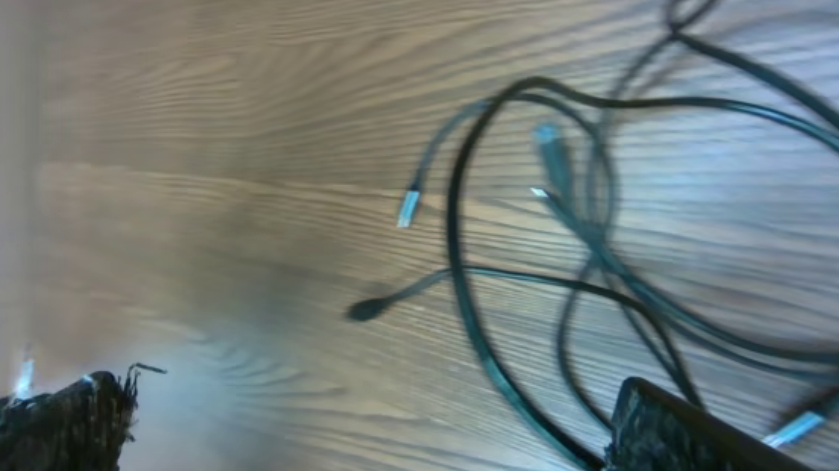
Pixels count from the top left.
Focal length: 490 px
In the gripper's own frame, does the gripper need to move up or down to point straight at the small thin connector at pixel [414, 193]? down
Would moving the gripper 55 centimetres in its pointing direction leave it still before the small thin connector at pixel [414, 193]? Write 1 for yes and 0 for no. 0
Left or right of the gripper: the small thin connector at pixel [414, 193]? right
